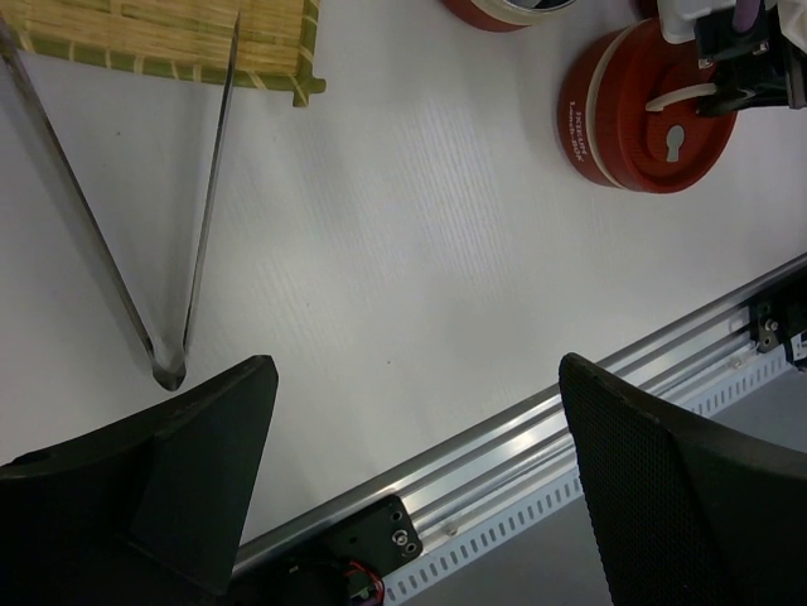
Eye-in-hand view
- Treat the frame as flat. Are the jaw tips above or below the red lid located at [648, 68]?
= below
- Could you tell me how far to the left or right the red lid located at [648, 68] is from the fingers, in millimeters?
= right 148
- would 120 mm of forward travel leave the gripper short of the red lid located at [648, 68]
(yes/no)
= yes
